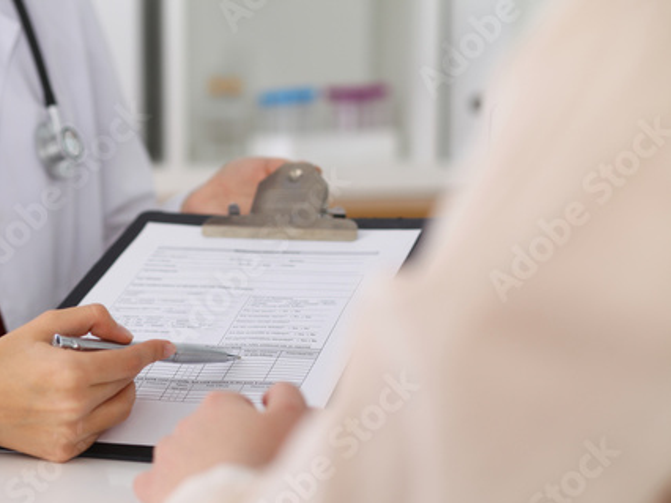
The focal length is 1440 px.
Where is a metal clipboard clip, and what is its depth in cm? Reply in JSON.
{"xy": [287, 210], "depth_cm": 111.8}
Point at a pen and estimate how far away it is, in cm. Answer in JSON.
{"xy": [178, 357], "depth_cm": 95.2}
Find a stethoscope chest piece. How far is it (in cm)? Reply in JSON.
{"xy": [59, 147], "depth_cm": 124.1}
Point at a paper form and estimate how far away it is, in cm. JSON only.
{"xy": [238, 314], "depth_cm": 101.2}
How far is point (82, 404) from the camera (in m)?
0.902
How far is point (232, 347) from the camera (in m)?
0.981
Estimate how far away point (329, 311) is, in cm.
99.9
